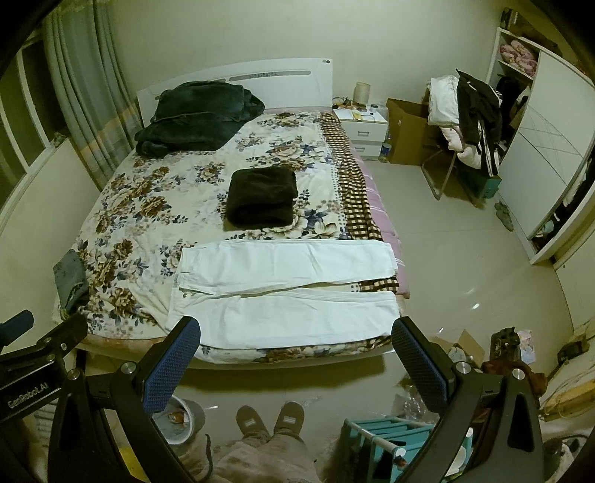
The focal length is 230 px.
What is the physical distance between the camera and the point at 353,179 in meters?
1.033

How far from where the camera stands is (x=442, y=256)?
4.352ft

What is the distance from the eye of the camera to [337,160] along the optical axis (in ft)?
3.745

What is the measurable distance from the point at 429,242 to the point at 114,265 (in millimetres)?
1873

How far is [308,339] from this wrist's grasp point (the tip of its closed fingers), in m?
0.591

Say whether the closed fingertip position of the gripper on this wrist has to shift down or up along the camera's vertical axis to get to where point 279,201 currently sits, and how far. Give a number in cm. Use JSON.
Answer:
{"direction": "up", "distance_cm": 21.2}

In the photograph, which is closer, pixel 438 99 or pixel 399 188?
pixel 438 99

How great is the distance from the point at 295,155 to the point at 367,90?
1.179 m

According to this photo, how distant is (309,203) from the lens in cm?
94.9

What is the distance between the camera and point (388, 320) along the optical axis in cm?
67.4

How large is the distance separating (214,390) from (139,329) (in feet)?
1.631

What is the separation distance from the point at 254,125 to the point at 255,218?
0.987 meters

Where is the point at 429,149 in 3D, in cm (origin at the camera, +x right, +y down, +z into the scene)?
(127.8, -94.5, 172.7)

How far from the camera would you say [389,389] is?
898 mm

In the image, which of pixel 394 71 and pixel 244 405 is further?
pixel 394 71

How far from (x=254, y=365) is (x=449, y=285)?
4.089 feet

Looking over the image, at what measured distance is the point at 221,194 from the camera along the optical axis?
1010mm

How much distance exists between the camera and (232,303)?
2.362 feet

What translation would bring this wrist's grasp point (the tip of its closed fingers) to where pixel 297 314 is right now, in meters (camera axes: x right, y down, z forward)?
(0.007, 0.172, 0.576)

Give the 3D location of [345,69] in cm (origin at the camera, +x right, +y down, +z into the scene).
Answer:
(43.2, -154.2, 145.6)

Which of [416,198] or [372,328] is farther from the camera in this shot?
[416,198]

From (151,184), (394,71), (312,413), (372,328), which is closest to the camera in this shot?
(372,328)

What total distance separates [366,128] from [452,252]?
1195mm

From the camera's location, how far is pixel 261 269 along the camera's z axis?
2.559 ft

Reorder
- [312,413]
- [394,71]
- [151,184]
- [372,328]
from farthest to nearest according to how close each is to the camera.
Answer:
[394,71]
[151,184]
[312,413]
[372,328]

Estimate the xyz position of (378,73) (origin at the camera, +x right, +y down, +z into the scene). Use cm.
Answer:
(74.6, -157.0, 145.8)

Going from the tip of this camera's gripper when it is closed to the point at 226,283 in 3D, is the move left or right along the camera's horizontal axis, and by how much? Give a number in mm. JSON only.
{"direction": "left", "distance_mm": 237}
